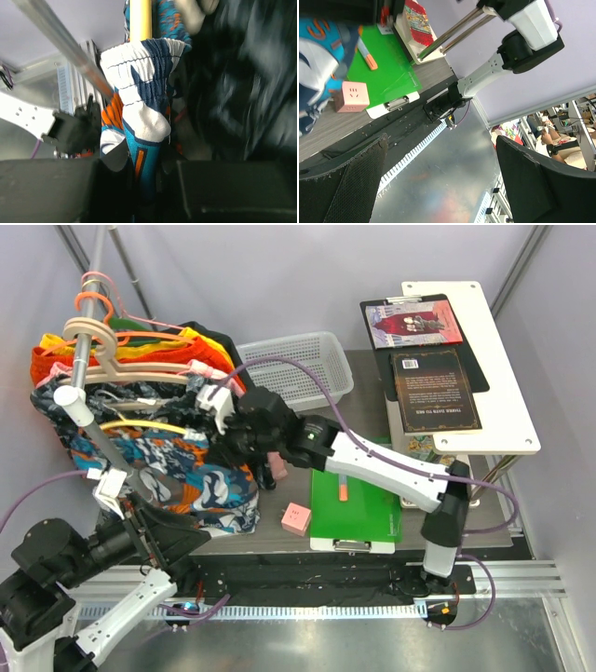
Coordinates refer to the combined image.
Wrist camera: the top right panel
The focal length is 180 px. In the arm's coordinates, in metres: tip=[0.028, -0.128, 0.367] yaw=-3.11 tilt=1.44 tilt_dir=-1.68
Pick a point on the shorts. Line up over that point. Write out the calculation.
Shorts: pixel (320, 51)
Where the gripper would land: (316, 181)
Error right in the picture ≈ -0.093 m, after correcting for the viewing angle (in raw pixels, the point is right of the landing spot)
Error up in the picture ≈ 0.089 m
Picture right, in the arm's axes = (cos(yaw), sin(yaw)) = (cos(-3.11), sin(-3.11)) = (-1.000, -0.032)
Picture up, in the arm's axes = (-sin(yaw), cos(yaw)) = (0.032, -1.000)
Move = error right × picture right + error up × picture up = -0.093 × (-1.000, -0.032) + 0.089 × (0.032, -1.000) = (0.096, -0.086) m
Target = tip + move = (0.028, -0.128) + (0.096, -0.086) = (0.124, -0.214) m
Length of the move = √(0.096² + (-0.086)²) = 0.129 m
Lined up before the move (within 0.02 m)? 0.129 ≥ 0.02, so no
